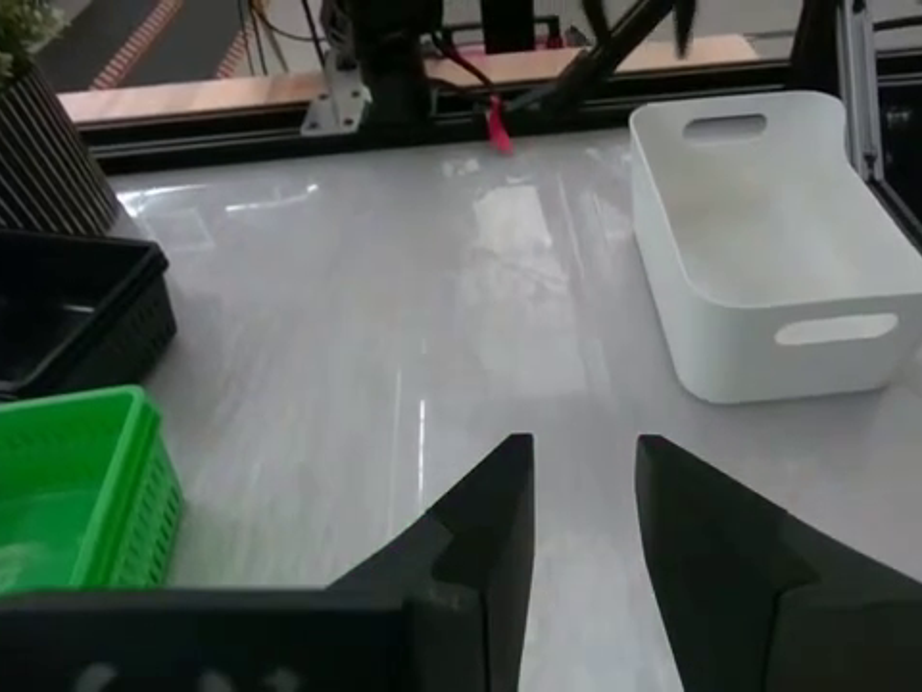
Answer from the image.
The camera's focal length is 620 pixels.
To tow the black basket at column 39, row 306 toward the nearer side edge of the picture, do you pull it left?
yes
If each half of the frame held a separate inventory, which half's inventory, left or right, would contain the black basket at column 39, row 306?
left
